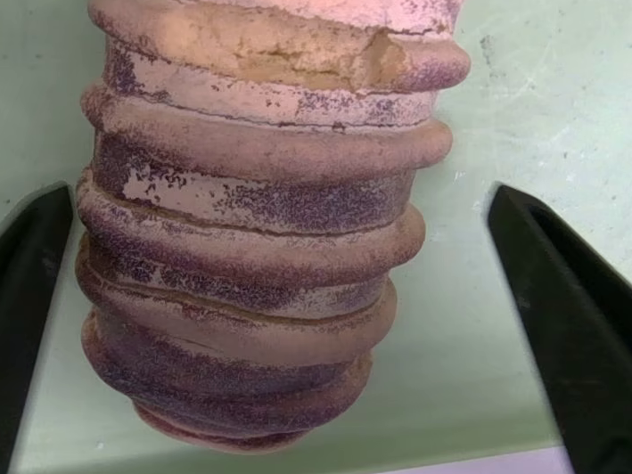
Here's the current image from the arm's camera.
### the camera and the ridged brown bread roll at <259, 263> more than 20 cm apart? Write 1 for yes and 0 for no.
0

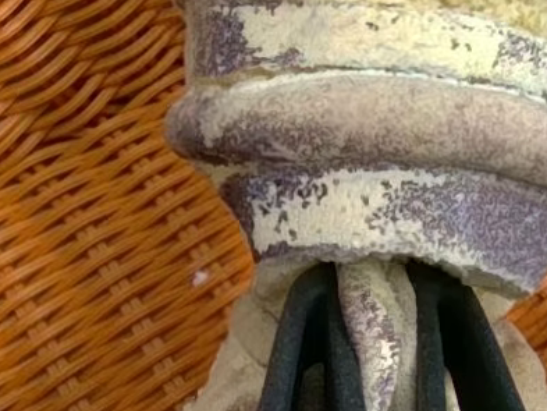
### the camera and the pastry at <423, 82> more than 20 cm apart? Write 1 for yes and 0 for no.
0

